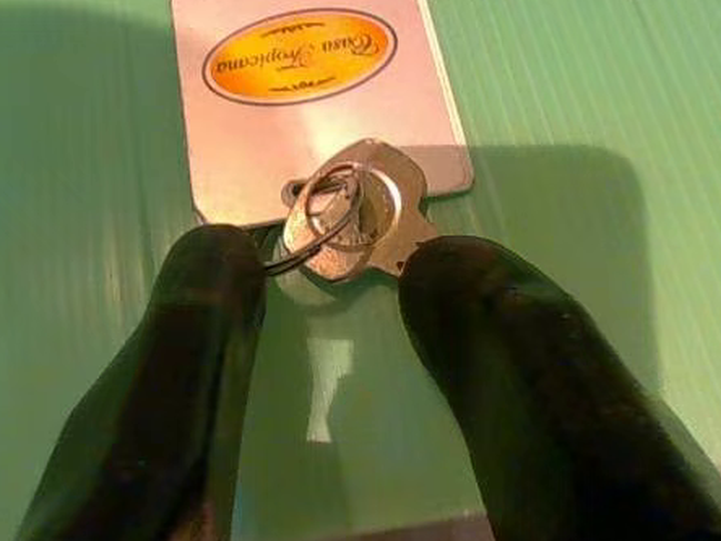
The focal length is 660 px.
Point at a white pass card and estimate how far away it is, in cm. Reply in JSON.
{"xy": [304, 47], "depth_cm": 12.4}
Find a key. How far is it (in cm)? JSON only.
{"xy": [349, 221], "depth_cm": 10.7}
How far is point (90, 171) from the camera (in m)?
0.127
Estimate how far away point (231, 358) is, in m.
0.073
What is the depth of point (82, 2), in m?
0.141
